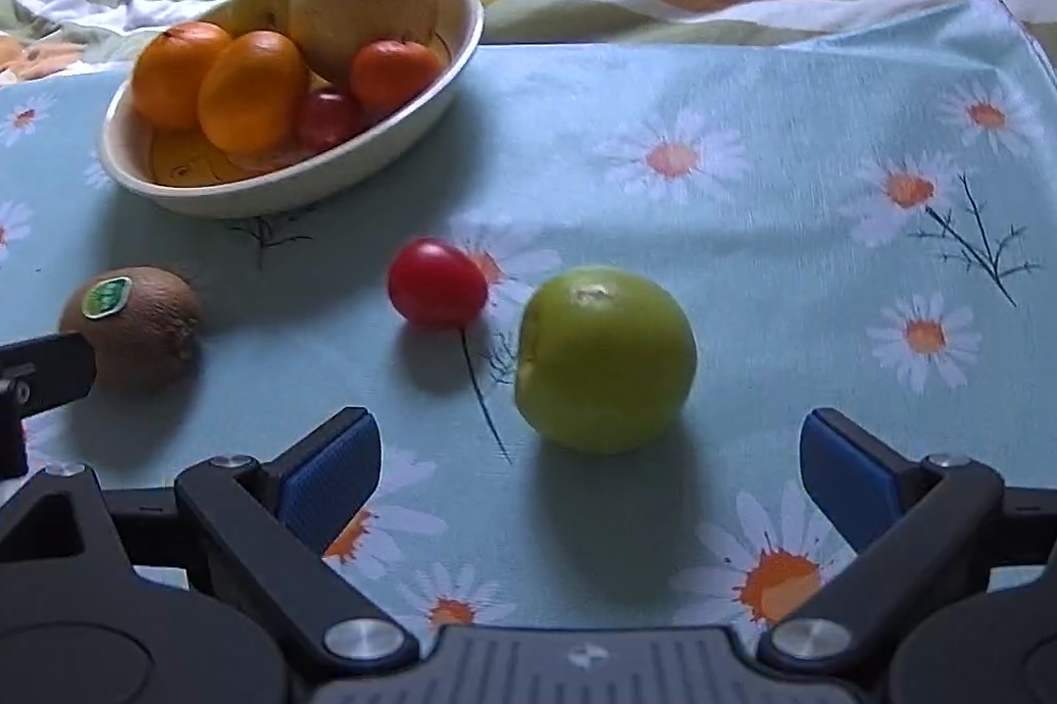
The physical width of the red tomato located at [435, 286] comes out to three centimetres.
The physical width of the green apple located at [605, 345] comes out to five centimetres.
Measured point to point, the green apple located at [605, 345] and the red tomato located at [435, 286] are eight centimetres apart.
